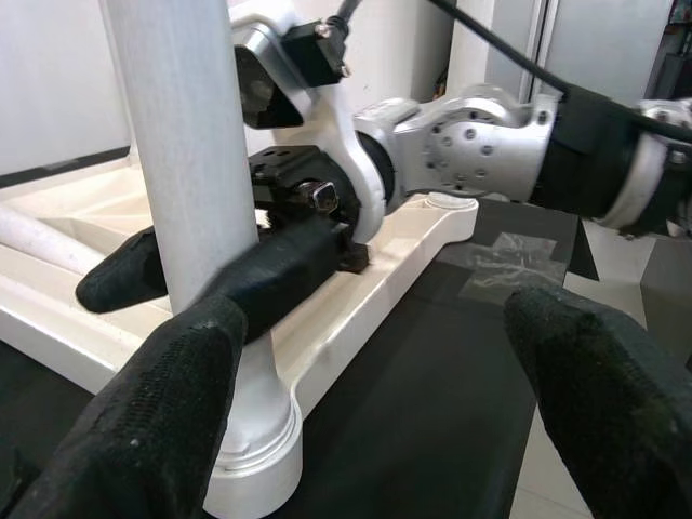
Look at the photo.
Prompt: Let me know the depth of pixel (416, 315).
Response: 38.3 cm

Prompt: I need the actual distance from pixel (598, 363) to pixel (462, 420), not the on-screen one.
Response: 22.8 cm

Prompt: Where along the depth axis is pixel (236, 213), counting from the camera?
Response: 13.8 cm

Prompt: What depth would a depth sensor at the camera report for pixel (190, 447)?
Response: 6.7 cm

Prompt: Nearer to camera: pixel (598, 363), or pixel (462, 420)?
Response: Pixel (598, 363)

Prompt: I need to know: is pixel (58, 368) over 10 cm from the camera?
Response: Yes

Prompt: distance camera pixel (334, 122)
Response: 18.6 cm

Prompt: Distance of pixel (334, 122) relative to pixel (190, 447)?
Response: 14.8 cm

